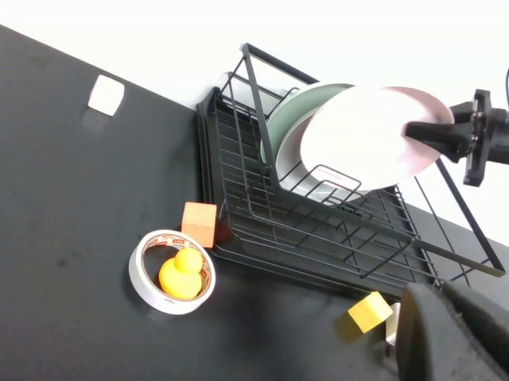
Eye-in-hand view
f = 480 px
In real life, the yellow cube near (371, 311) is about 2.0 inches long.
